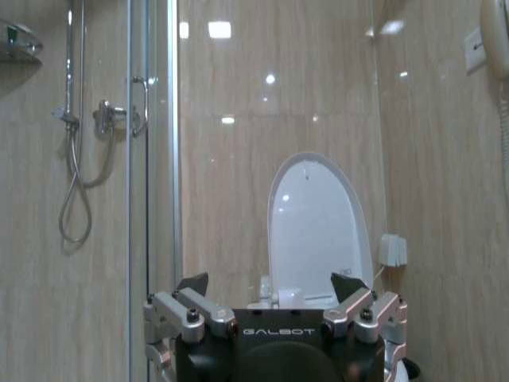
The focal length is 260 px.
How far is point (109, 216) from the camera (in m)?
1.22
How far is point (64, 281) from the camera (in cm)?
117.6
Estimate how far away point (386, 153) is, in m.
1.33
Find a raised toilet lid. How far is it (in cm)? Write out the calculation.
Pixel: (318, 223)
Edges: (267, 234), (365, 228)
Size in pixels = sqrt((365 - 267)^2 + (234 - 228)^2) = 98 px
Physical size ≈ 38.6 cm
Distance from the camera = focal length * physical size / size in pixels = 260 * 38.6 / 98 = 102.4 cm
